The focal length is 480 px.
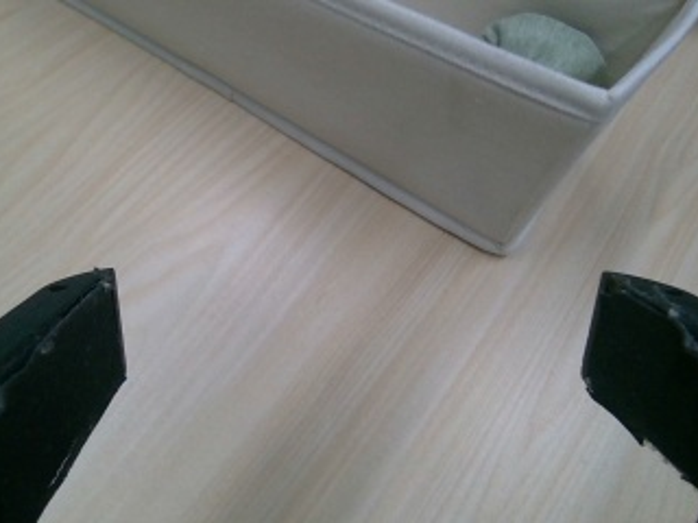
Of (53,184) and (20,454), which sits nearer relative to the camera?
(20,454)

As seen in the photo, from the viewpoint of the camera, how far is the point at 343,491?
0.195m

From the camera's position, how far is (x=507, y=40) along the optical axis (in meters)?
0.240

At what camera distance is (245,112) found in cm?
28.8

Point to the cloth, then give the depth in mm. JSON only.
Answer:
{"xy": [548, 40], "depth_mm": 234}

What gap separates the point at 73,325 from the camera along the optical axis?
70 millimetres

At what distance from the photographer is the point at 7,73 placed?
0.288 metres

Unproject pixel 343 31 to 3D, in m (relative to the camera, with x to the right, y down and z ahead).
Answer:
(-0.003, -0.097, 0.200)

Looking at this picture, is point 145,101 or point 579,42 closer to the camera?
point 579,42

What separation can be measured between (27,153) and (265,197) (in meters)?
0.143

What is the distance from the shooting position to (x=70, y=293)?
0.075m

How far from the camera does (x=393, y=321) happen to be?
0.233m

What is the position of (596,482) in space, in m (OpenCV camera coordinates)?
(0.104, 0.093, 0.207)

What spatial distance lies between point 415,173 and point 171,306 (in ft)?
0.452

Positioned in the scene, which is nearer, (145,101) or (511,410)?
(511,410)

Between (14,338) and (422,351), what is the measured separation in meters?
0.186

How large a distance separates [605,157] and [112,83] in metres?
0.308

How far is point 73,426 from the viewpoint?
69mm

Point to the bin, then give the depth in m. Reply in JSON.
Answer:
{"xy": [459, 142], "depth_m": 0.208}
